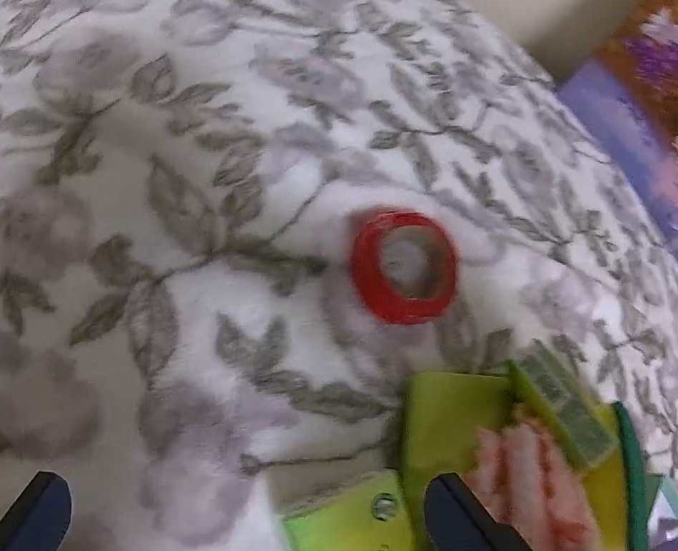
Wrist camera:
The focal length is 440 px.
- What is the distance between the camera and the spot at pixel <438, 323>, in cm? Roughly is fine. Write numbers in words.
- Twenty-two centimetres.
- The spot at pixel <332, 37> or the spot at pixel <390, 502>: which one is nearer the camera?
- The spot at pixel <390, 502>.
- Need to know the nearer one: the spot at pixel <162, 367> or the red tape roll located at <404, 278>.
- The spot at pixel <162, 367>.
